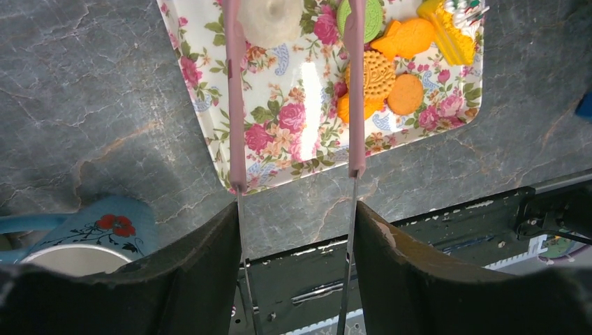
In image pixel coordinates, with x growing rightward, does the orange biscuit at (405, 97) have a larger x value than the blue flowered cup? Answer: yes
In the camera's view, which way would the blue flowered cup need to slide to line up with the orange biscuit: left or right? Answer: right
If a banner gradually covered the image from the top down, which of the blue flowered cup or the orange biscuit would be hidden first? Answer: the orange biscuit
